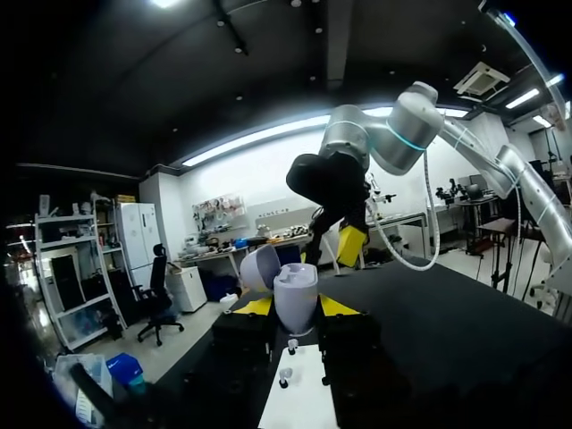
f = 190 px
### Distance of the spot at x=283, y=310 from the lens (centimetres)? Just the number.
9.6

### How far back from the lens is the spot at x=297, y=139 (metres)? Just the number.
3.147

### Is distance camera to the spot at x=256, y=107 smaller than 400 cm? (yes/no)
yes

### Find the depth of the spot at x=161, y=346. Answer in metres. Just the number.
1.288

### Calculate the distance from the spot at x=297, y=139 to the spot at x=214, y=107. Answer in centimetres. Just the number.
162.3

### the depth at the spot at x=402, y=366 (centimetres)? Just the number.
18.0

